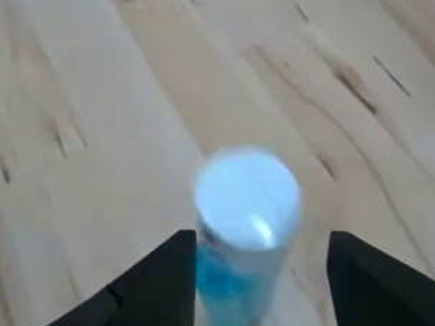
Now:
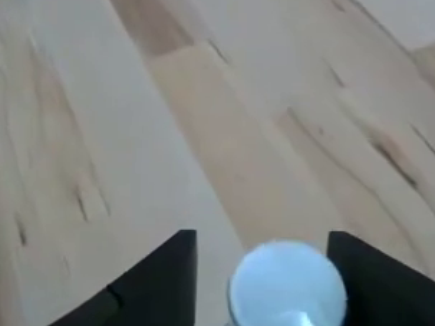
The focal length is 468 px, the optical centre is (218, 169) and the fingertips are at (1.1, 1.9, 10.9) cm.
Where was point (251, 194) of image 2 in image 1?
[220, 125]
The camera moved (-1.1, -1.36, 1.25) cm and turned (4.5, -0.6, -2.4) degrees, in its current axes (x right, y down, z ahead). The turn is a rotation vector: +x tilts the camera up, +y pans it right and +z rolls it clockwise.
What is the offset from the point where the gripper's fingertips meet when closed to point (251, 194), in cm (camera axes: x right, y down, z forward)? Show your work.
In image 1: (220, 125)
Lens distortion: small
With the camera's turn undone = (220, 125) rotated by (-4.5, 0.6, 2.4) degrees = (226, 162)
Parallax in y = 162 - 194 = -32 px
Pixels from centre = 162 - 169 = -7 px
Depth = (focal length * move down - pixels from centre * move ahead) / parallax = (468 * (-1.36) - (-7) * 1.25) / (-32) = (-636.48 - (-8.75)) / (-32) = -627.73 / (-32) = 19.6 cm
Right of the camera = (x - centre x) * depth / focal length = (251 - 218) * 19.6 / 468 = 1.4 cm
Down from the camera = (y - centre y) * depth / focal length = (194 - 169) * 19.6 / 468 = 1.0 cm
From the fingertips = (right, down, depth) - fingertips = (1.4, 1.0, 19.6) - (1.1, 1.9, 10.9) = (0.3, -0.9, 8.7) cm
Between the fingers? no
